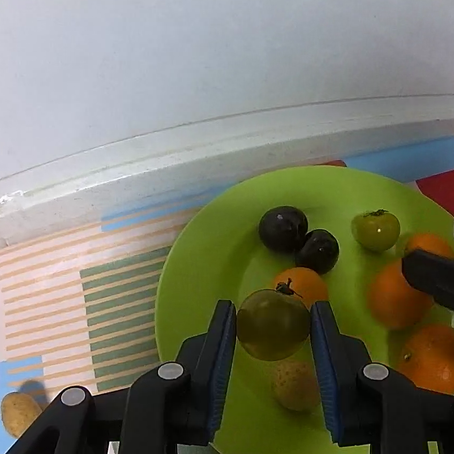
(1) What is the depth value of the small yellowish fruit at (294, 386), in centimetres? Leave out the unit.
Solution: 13.9
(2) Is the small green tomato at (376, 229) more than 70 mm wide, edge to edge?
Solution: No.
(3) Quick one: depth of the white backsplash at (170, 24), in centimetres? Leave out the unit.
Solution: 15.1
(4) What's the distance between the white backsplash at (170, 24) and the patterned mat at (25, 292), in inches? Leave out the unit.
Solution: 7.6
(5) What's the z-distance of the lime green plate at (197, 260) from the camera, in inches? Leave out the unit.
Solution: 7.4
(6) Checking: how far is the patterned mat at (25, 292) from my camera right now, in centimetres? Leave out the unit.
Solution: 17.3
